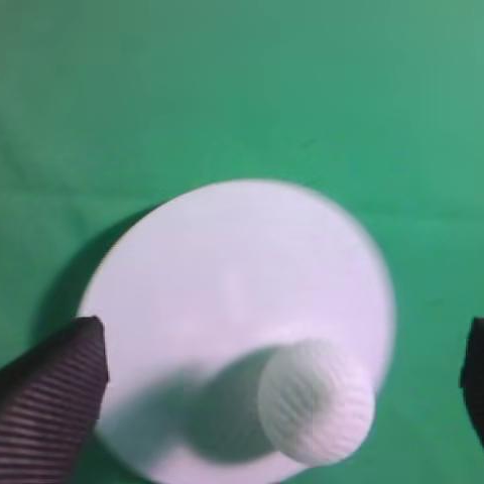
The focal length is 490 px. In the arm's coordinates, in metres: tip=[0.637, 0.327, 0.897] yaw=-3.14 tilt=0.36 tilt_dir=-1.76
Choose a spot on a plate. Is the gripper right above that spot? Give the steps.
Plate: pixel (231, 304)
Where the gripper would land: (273, 302)
Gap right in the image ~ -0.016 m
Gap up in the image ~ 0.000 m
Image right, in the arm's axes = (cos(yaw), sin(yaw)) = (cos(-3.14), sin(-3.14)) = (-1.000, -0.002)
Image up, in the arm's axes = (-sin(yaw), cos(yaw)) = (0.002, -1.000)
Move = gap right * image right + gap up * image up = -0.016 * (-1.000, -0.002) + 0.000 * (0.002, -1.000) = (0.016, 0.000) m
Target = tip + move = (0.637, 0.327) + (0.016, 0.000) = (0.653, 0.327) m
Distance to move = sqrt(0.016**2 + 0.000**2) = 0.016 m
Lined up (within 0.02 m)? 0.016 < 0.02, so yes
